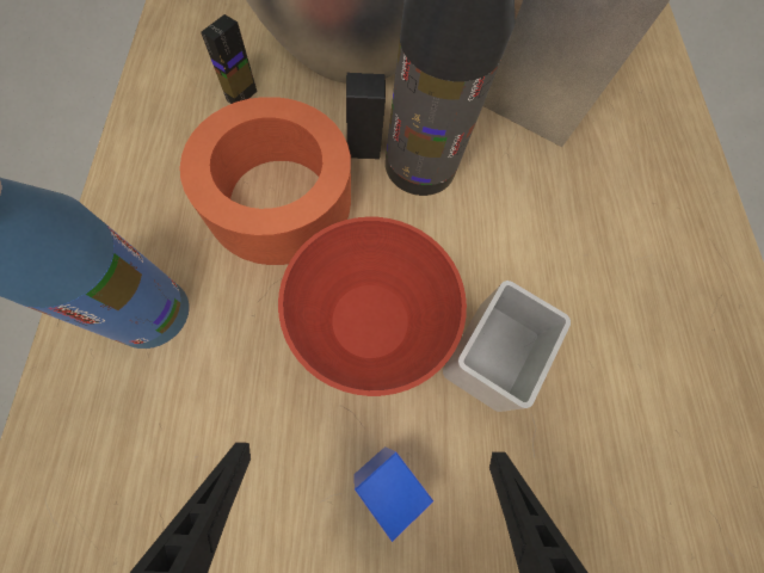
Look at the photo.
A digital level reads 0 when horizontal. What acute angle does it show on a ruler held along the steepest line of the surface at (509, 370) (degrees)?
0°
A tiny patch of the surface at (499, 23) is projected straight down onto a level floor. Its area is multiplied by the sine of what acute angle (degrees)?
25°
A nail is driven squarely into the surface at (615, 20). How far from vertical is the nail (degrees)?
90°
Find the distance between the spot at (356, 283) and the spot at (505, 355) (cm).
12 cm
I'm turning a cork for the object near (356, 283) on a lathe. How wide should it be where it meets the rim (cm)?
11 cm
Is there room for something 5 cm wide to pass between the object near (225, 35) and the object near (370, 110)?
yes
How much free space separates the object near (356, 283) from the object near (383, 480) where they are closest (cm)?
3 cm
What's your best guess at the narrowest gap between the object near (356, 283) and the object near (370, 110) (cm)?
9 cm
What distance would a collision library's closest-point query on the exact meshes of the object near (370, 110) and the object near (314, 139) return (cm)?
1 cm
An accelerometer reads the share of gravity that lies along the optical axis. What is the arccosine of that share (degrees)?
21°
